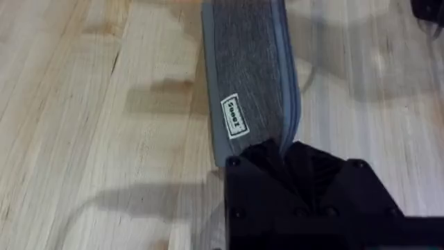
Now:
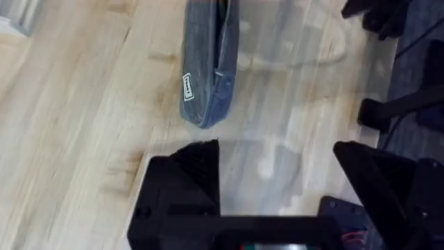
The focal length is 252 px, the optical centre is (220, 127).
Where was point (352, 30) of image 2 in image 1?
[404, 21]
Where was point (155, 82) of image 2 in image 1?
[168, 123]
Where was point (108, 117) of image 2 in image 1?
[100, 190]
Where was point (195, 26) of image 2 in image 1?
[229, 25]
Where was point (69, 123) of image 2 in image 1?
[32, 213]
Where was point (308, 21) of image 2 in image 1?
[350, 17]
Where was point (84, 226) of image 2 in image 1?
out of view
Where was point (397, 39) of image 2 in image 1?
out of view
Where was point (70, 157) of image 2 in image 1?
out of view
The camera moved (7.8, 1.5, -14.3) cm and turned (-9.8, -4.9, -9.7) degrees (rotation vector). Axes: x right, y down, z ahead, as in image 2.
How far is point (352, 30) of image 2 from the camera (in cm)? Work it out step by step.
In image 1: (404, 21)
Lens distortion: small
Without the rotation = (404, 21) rotated by (9.8, 4.9, 9.7) degrees = (480, -3)
Shift in x = 480 − 352 = 128 px
Pixels from centre = 480 − 220 = 260 px
Depth = (focal length × move right − pixels from centre × move ahead) / shift = (252 × 7.8 − 260 × (-14.3)) / 128 = (1965.6 − (-3718)) / 128 = 5683.6 / 128 = 44.4 cm
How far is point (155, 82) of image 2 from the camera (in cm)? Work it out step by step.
In image 1: (168, 123)
Lens distortion: small
Without the rotation = (168, 123) rotated by (9.8, 4.9, 9.7) degrees = (194, 73)
Shift in x = 194 − 155 = 39 px
Pixels from centre = 194 − 220 = -26 px
Depth = (focal length × move right − pixels from centre × move ahead) / shift = (252 × 7.8 − (-26) × (-14.3)) / 39 = (1965.6 − 371.8) / 39 = 1593.8 / 39 = 40.9 cm
